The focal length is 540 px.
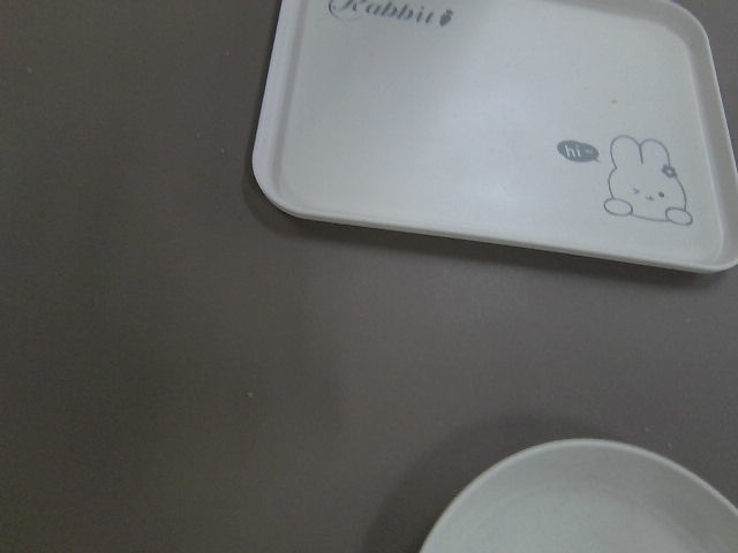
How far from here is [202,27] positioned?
13.92 inches

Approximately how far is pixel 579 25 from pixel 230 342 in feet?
1.124

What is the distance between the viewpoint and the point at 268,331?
0.283 metres

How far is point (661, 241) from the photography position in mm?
337

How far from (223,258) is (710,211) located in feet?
1.022

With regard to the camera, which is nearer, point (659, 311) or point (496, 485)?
point (496, 485)

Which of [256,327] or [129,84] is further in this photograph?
[129,84]

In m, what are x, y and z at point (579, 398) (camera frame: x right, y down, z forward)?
(0.115, 0.065, 0.293)

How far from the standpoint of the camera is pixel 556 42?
0.392 meters

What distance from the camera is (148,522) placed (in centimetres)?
24.3

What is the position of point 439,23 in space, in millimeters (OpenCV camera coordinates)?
(50, -183, 383)

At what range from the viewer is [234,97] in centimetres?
33.6

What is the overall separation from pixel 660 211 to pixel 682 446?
0.147m

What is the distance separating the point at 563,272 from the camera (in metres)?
0.322

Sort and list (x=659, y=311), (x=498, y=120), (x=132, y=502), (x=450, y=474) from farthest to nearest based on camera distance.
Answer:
(x=498, y=120), (x=659, y=311), (x=450, y=474), (x=132, y=502)

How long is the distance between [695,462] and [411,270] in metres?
0.186

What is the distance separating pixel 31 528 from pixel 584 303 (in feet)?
0.992

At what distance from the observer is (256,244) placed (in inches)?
11.85

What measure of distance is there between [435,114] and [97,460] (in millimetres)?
276

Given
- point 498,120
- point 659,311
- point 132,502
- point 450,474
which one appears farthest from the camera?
point 498,120

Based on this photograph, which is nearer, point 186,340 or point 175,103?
point 186,340

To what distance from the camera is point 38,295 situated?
0.899ft

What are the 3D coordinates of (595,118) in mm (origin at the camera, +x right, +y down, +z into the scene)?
(156, -111, 369)
